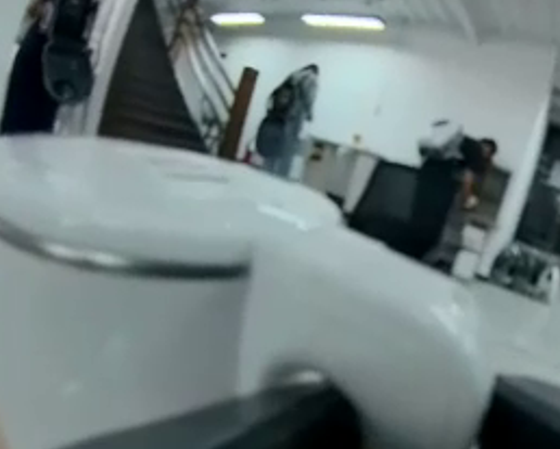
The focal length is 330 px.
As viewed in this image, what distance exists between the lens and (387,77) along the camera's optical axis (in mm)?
3624

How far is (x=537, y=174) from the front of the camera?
4.13 metres

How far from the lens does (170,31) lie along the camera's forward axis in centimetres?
446.2

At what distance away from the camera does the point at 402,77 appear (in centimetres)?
348.9

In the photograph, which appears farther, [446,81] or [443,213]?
[446,81]

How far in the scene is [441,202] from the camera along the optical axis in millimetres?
1433

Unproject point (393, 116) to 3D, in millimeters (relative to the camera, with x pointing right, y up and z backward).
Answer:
(1264, 1294, -3564)

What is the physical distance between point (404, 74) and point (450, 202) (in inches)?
107.76

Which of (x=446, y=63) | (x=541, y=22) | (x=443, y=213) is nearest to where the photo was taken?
(x=443, y=213)

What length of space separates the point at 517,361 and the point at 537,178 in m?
4.08

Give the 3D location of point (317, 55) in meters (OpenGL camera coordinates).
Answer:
(0.399, 2.336, -4.293)

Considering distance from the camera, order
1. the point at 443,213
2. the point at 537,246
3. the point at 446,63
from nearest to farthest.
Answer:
the point at 443,213
the point at 446,63
the point at 537,246

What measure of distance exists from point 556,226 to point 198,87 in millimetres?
5647

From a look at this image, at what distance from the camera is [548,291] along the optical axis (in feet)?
8.59

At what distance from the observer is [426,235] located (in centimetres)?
142.3

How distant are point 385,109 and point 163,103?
2.55 meters

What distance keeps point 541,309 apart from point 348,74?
142.92 inches

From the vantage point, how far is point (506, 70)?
8.776ft

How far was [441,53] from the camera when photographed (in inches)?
124.31

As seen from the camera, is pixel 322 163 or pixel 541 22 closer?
pixel 541 22

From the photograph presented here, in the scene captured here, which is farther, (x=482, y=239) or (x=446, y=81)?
(x=446, y=81)

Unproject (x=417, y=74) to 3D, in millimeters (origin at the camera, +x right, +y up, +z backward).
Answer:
(1490, 1781, -3362)

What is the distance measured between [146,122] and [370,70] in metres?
2.61
